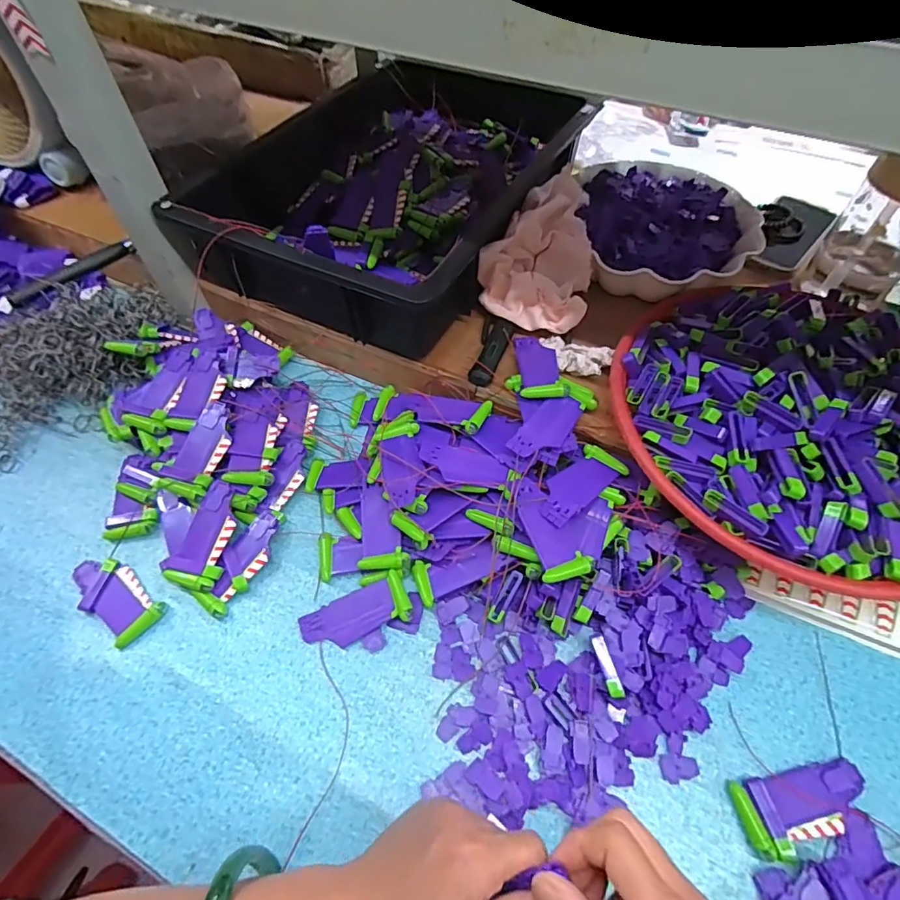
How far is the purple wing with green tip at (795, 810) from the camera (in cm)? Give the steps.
Edge pixels: (735, 814), (863, 786)
Physical span ≈ 8.8 cm
Span in pixels = √((863 - 735)² + (814 - 786)²) = 131 px
Focal length ≈ 500 px
Distance from the camera = focal length × physical span / span in pixels = 500 × 8.8 / 131 = 33.6 cm
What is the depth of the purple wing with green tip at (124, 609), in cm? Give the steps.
Edge pixels: (81, 562), (145, 633)
Physical span ≈ 8.0 cm
Span in pixels = √((145 - 81)² + (633 - 562)²) = 96 px
Distance from the camera = focal length × physical span / span in pixels = 500 × 8.0 / 96 = 41.7 cm
